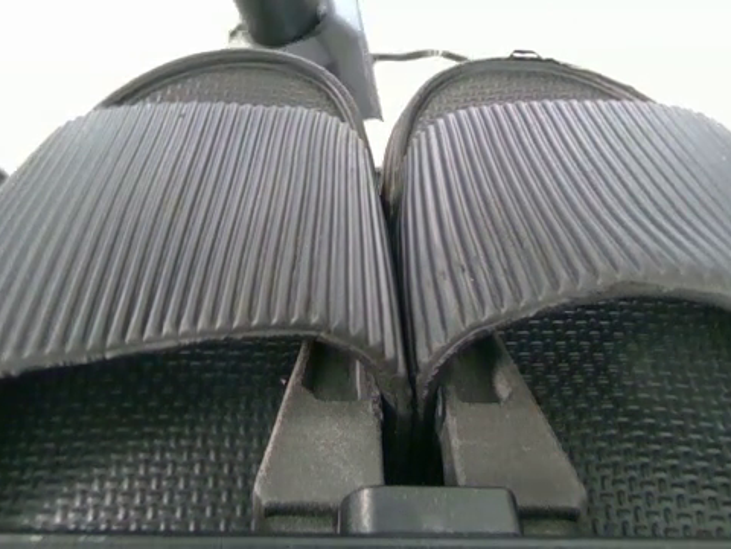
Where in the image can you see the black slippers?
(207,229)

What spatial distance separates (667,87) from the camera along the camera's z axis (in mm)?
683

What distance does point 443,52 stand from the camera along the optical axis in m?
0.79

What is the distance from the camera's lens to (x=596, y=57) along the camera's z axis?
28.97 inches

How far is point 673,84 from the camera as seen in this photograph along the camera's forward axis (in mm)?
686
